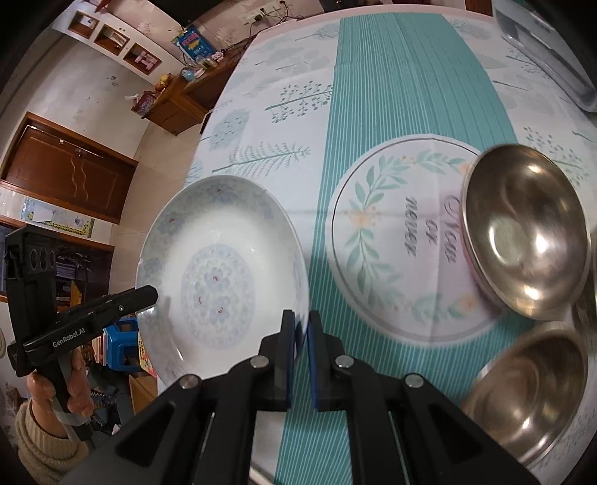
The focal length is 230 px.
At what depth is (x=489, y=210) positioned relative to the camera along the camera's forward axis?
11.9 centimetres

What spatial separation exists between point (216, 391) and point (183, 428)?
0.022 m

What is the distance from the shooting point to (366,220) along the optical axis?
0.202 m

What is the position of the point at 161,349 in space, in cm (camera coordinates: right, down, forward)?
(-11.7, 7.8, 15.6)

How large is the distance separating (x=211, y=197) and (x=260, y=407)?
0.158 m

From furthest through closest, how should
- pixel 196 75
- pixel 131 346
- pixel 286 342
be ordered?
pixel 196 75 → pixel 131 346 → pixel 286 342

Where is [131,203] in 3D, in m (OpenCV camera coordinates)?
(-2.040, -0.647, 2.170)

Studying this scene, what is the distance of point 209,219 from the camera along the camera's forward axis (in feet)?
0.580

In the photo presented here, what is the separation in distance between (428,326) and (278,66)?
459 millimetres

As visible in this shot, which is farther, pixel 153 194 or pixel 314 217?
pixel 153 194

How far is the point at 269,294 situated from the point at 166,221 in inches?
4.69

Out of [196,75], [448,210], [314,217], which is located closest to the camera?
[448,210]

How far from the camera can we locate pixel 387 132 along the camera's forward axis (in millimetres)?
205

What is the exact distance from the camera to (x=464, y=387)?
0.441 ft

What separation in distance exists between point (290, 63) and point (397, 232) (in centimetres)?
35.9

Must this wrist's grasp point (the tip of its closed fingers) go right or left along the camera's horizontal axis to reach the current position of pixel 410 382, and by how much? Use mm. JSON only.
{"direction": "right", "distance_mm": 38}

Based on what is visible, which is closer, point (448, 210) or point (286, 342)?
point (286, 342)

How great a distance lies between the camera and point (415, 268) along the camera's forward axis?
17.6 centimetres

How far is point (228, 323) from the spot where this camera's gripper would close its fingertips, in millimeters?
60

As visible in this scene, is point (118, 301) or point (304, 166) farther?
point (304, 166)

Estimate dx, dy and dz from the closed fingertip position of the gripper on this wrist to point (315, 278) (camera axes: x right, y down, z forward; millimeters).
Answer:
(14, -16, 85)

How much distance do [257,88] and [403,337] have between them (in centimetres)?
42.6

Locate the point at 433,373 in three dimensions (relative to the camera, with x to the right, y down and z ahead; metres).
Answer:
(0.113, 0.099, 0.151)

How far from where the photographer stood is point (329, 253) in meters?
0.212

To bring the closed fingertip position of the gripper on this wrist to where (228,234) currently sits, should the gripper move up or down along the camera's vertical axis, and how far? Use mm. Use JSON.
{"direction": "up", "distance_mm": 53}

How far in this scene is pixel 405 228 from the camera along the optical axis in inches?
7.29

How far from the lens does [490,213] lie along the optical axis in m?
0.119
